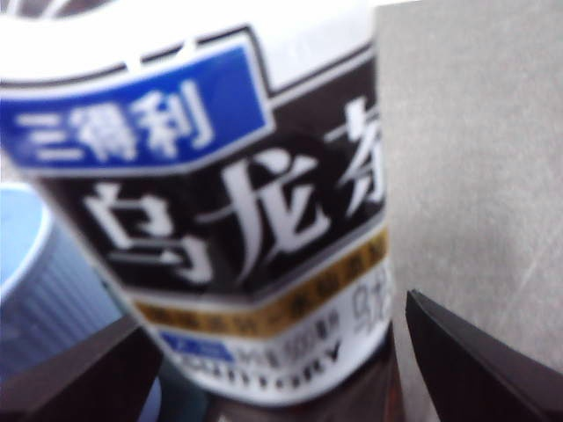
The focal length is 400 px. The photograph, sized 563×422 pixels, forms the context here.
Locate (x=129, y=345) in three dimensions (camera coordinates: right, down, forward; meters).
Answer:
(-0.038, 0.032, 0.096)

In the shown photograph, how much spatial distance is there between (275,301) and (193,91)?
36 mm

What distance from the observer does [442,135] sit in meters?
0.288

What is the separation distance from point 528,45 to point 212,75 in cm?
39.8

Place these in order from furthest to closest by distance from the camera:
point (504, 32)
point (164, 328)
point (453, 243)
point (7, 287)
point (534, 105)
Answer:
point (504, 32), point (534, 105), point (453, 243), point (7, 287), point (164, 328)

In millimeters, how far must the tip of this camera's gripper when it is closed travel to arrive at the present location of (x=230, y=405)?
38

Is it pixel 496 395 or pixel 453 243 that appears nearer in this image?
pixel 496 395

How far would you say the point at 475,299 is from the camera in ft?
0.636

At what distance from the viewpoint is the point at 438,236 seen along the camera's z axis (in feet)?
0.738

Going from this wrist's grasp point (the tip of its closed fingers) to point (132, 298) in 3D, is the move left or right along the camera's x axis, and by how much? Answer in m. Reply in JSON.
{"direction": "left", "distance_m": 0.027}

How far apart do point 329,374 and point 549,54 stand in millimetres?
364

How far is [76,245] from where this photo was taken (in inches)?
5.38

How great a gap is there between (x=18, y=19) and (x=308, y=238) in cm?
5.0

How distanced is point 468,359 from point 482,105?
26.7 centimetres

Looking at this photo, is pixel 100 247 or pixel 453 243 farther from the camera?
pixel 453 243

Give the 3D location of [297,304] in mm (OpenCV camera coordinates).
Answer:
(2, 17, 69)

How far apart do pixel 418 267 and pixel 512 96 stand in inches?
7.07

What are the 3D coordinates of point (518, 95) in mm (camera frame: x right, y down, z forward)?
(175, -87, 303)

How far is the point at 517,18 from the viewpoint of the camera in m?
0.392

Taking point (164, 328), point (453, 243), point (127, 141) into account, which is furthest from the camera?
point (453, 243)

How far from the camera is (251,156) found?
0.053m

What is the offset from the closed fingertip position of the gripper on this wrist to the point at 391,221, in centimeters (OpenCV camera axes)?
(6.2, -2.3, 11.8)

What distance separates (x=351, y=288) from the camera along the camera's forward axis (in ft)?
0.245

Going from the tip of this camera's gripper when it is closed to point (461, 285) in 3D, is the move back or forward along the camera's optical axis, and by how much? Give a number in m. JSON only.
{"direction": "forward", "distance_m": 0.077}

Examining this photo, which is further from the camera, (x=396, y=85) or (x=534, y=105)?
(x=396, y=85)

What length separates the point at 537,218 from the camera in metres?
0.219

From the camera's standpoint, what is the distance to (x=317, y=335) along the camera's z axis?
0.077 meters
